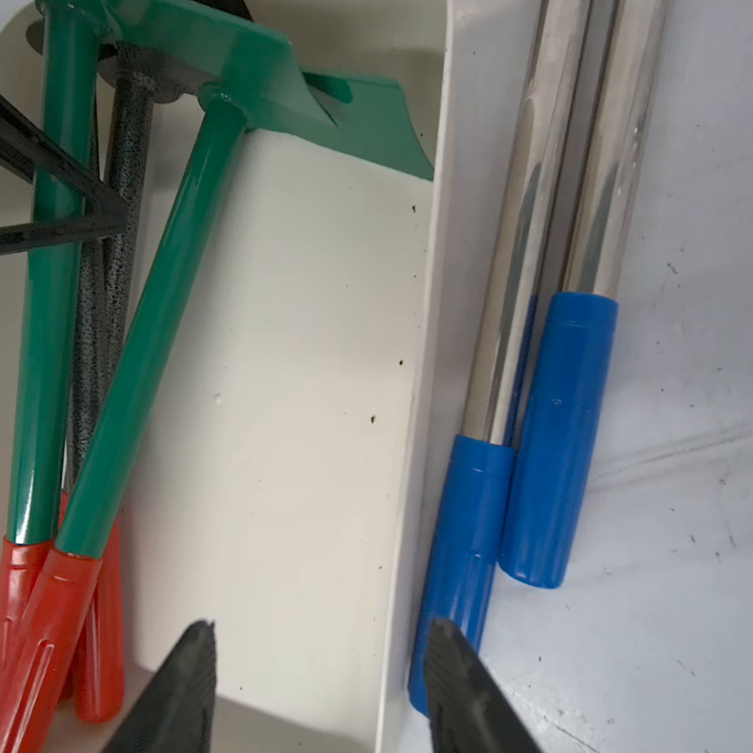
After going 4 inches forward, am I still short of the storage box at pixel (286, 425)? Reply YES or NO. Answer: YES
Which way is the small hoe at pixel (49, 329) from the fingertips, left or right, and how far? (in inches) Answer: left: 5 inches
does the gripper need to shift right to line up with the storage box at pixel (286, 425)
Reply YES or NO. Answer: NO
Project the fingertip-to-small hoe at pixel (49, 329) vector onto the approach axis: how long is it? (in inches) Answer: about 6 inches
